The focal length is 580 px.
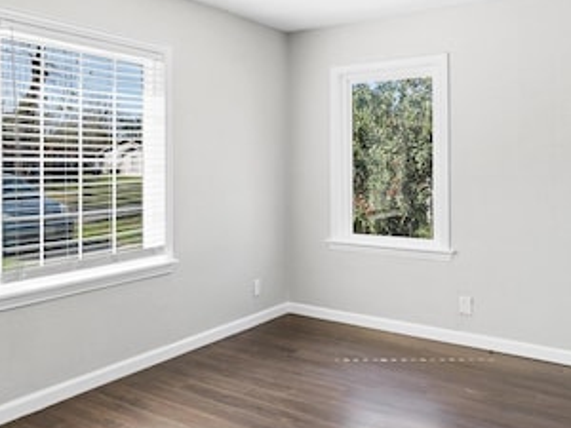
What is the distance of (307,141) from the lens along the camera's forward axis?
5108 mm

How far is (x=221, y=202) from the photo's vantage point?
4.48 meters

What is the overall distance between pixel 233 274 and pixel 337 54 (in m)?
2.04

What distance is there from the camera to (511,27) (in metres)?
4.07

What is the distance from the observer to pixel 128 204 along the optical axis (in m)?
3.78

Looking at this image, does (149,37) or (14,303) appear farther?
(149,37)

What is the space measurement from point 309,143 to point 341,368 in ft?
6.59

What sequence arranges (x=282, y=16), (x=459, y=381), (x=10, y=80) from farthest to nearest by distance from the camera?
(x=282, y=16) > (x=459, y=381) > (x=10, y=80)

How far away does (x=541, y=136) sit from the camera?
404 centimetres

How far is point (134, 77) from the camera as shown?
375 cm

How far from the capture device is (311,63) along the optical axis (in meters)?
5.02

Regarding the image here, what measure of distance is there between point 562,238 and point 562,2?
5.17ft

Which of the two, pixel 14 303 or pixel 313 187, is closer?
pixel 14 303

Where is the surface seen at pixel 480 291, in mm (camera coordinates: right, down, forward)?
(1403, 549, 4343)

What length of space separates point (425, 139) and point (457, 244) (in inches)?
33.1

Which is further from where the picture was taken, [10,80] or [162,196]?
[162,196]

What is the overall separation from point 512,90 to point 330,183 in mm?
1621

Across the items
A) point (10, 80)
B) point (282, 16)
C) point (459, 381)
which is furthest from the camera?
point (282, 16)

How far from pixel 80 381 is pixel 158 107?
1809 millimetres

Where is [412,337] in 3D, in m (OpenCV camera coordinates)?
(0.96, 0.93, 4.62)

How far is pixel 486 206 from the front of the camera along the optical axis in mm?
4284

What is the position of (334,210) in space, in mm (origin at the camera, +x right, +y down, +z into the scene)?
(406, -47, 5013)

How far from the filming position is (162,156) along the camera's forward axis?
13.0 feet
